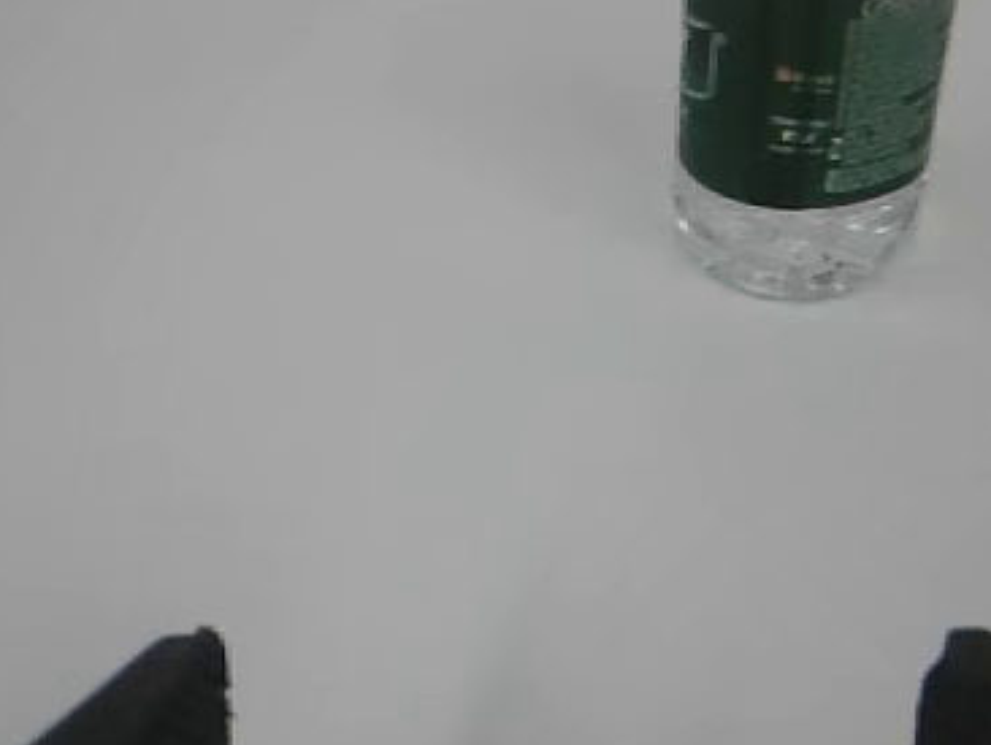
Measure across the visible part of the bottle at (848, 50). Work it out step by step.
True span ≈ 5.5 cm
Edges: (683, 45), (945, 54)
Span in pixels = √((945 - 683)² + (54 - 45)²) = 262 px
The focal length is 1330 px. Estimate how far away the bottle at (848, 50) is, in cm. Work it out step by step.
Distance = focal length · true span / span in pixels = 1330 · 5.5 / 262 = 27.9 cm
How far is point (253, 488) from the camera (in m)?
0.271
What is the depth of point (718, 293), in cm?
31.8
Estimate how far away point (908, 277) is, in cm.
32.0
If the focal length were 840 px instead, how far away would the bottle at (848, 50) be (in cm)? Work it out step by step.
Distance = focal length · true span / span in pixels = 840 · 5.5 / 262 = 17.6 cm
